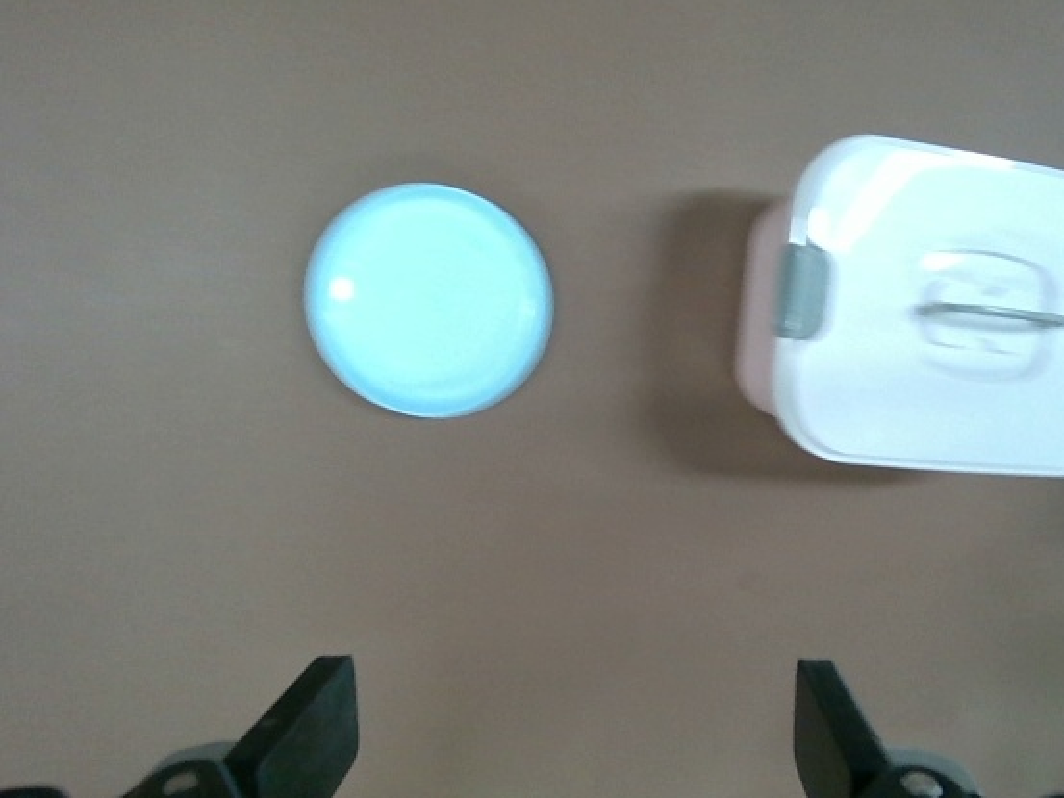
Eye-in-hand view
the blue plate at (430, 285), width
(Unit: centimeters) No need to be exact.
About 19 centimeters.
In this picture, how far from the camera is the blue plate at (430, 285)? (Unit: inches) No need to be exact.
About 24 inches.
